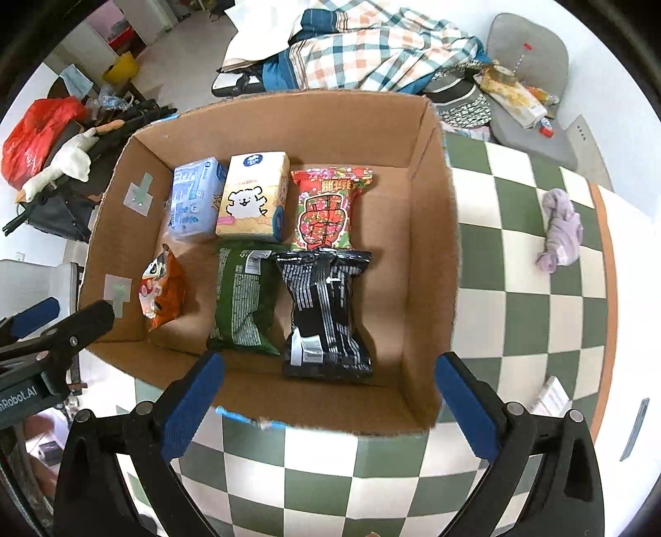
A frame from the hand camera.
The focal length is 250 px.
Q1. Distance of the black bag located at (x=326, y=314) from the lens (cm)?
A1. 21.2 centimetres

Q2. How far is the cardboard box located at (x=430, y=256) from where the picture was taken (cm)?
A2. 18.6 centimetres

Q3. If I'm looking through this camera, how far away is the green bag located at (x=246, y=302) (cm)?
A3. 21.6 centimetres

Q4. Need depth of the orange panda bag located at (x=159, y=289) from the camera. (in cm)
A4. 21.4 centimetres

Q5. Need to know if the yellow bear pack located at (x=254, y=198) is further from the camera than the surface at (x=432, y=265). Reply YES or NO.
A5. YES

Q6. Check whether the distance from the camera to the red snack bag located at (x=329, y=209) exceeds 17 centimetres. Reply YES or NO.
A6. YES

